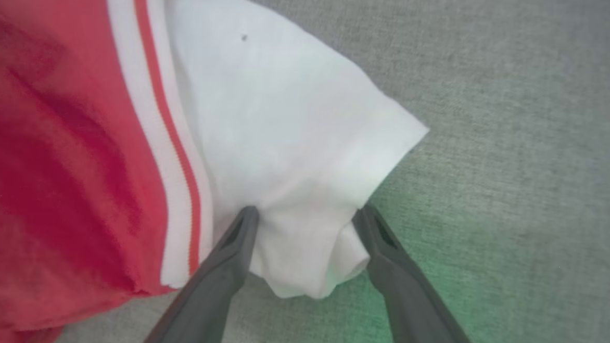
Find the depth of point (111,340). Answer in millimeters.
Approximately 121 mm.
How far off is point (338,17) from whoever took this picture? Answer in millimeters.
It's 116 mm away.
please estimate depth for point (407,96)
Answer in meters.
About 0.110 m.
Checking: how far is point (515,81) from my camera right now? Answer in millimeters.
About 105 mm.
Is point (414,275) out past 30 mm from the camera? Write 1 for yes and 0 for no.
1
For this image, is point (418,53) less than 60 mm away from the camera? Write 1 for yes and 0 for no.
0
